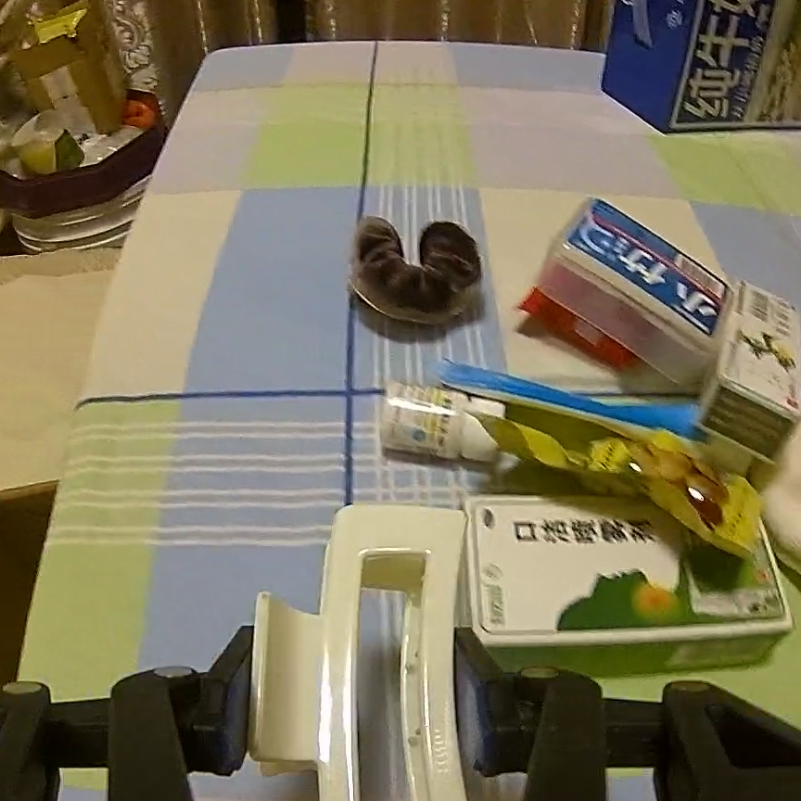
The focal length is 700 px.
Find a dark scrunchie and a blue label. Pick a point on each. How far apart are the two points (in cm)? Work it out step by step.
Dark scrunchie: at (429, 294), depth: about 30.1 cm
Blue label: at (609, 235), depth: about 27.8 cm
Difference in the image plane: about 8.2 cm
Depth difference = 30.1 - 27.8 = 2.3 cm
Distance = sqrt(difference in the image plane^2 + depth difference^2) = sqrt(8.2^2 + 2.3^2) = 8.5 cm
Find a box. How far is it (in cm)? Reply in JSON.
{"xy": [754, 1], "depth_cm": 36.7}
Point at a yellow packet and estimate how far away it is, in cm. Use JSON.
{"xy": [655, 465], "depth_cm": 22.5}
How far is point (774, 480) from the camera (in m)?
0.245
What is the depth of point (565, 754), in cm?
7.8
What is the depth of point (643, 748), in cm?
9.1
